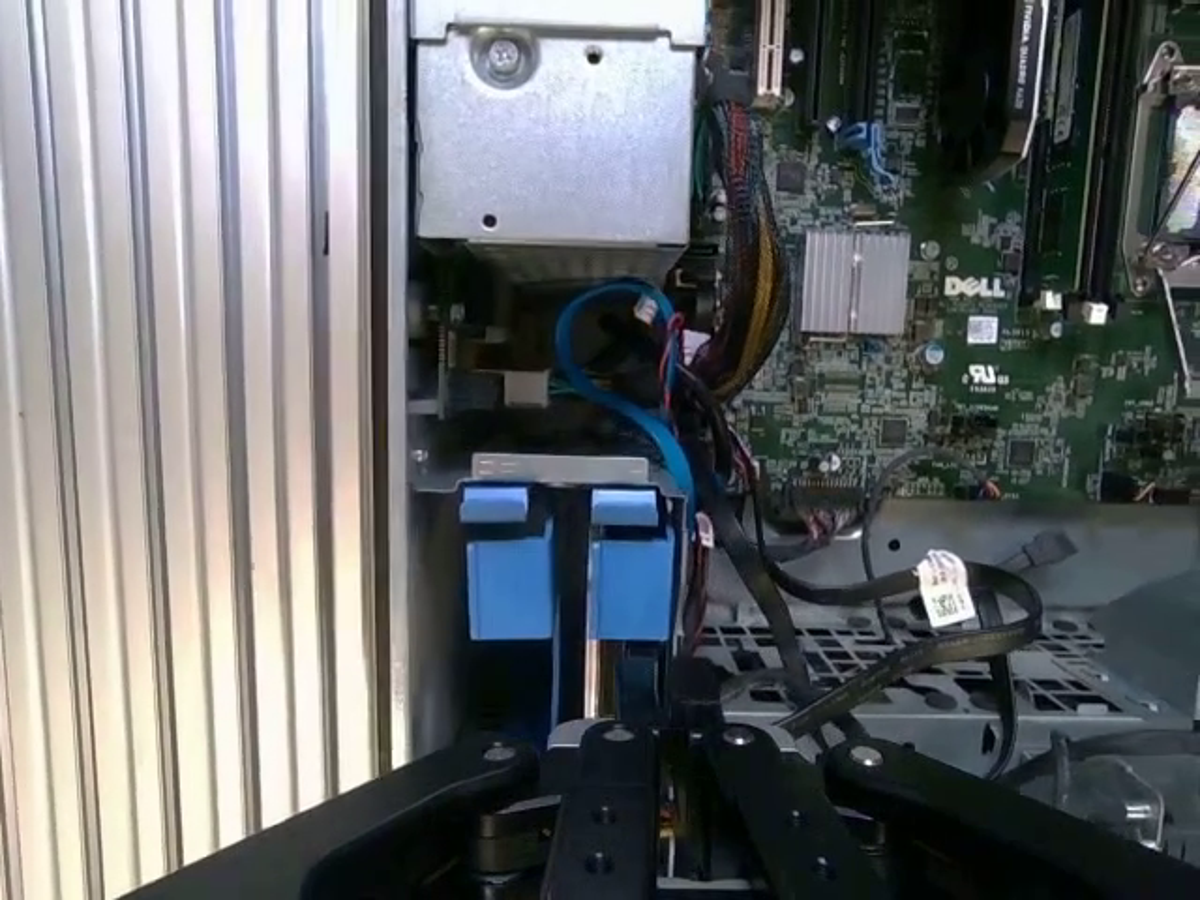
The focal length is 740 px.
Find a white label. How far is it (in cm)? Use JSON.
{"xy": [947, 589], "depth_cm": 21.1}
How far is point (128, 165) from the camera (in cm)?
32.6
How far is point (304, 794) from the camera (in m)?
0.364
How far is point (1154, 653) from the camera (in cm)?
27.2
